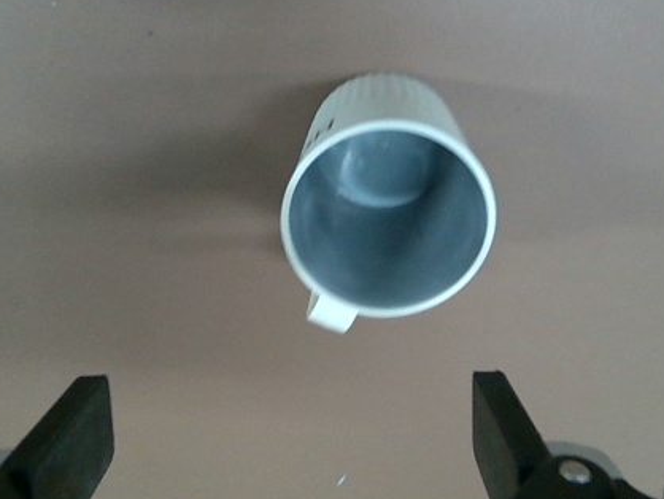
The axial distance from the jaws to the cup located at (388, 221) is 0.165 metres.
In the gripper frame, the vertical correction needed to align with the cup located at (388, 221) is 0.007 metres up.
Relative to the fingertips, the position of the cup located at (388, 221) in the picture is higher.
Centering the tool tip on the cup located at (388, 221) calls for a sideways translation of 0.041 metres to the right.
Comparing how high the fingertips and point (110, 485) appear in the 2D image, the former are higher.
